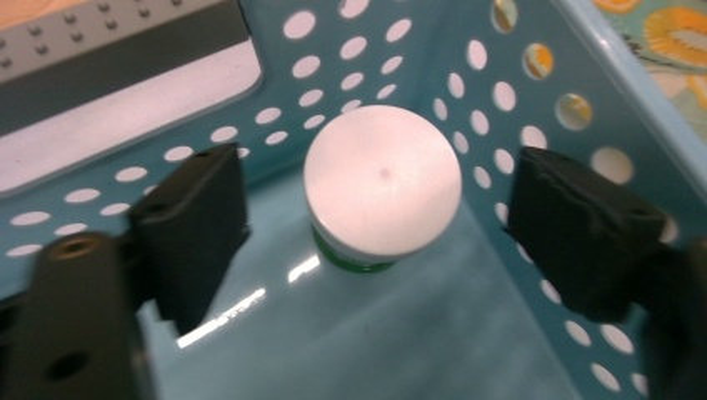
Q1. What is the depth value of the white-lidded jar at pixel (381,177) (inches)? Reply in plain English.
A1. Seen from the camera, the white-lidded jar at pixel (381,177) lies at a depth of 3.6 inches.

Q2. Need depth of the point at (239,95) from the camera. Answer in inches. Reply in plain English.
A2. The distance between the lens and the point at (239,95) is 4.0 inches.

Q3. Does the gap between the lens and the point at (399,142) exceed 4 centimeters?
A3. Yep.

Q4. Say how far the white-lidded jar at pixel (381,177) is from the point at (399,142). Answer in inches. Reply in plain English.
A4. The distance separating the white-lidded jar at pixel (381,177) and the point at (399,142) is roughly 0.4 inches.

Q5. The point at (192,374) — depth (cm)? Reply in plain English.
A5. The point at (192,374) lies at roughly 12.8 centimeters from the camera.

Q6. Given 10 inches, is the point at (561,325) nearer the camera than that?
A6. Yep.

